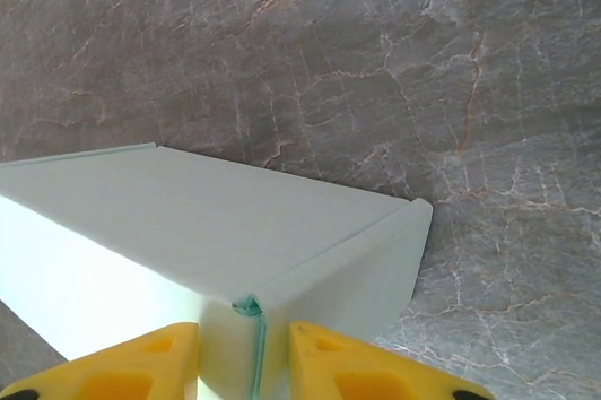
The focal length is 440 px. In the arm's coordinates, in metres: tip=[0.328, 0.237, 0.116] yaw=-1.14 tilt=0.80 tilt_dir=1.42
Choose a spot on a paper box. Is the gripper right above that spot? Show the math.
Paper box: at (107, 246)
Spot straight below the gripper: (245, 342)
Offset right in the image: about -0.041 m
Offset up in the image: about 0.017 m
Image right, in the arm's axes = (cos(yaw), sin(yaw)) = (cos(-1.14), sin(-1.14)) = (0.418, -0.909)
Image up, in the arm's axes = (-sin(yaw), cos(yaw)) = (0.909, 0.418)
Move = offset right * image right + offset up * image up = -0.041 * (0.418, -0.909) + 0.017 * (0.909, 0.418) = (-0.002, 0.044) m
Target = tip + move = (0.328, 0.237) + (-0.002, 0.044) = (0.326, 0.281) m
Length of the move = sqrt((-0.002)^2 + 0.044^2) = 0.044 m
Lined up (within 0.02 m)? 0.044 >= 0.02, so no
